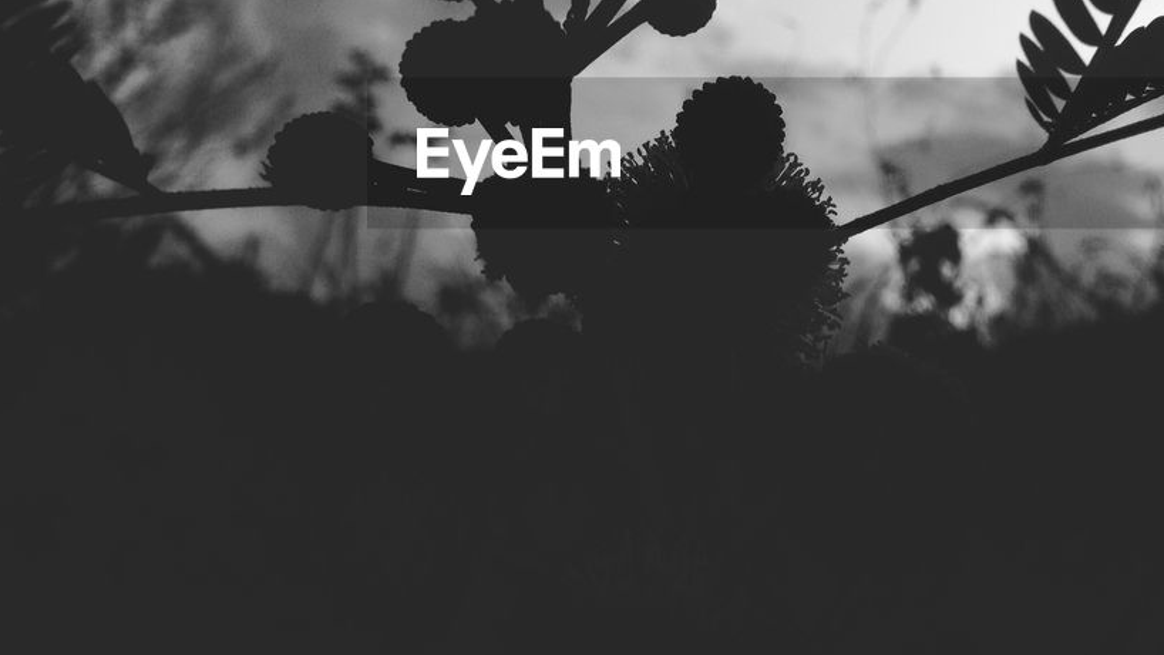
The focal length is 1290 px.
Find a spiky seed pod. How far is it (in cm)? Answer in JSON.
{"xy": [716, 262], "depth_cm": 10.4}
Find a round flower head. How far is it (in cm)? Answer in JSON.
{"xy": [730, 133], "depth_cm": 10.4}
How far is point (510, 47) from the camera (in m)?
0.091
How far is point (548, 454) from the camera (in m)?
0.103
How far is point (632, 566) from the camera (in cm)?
9.8
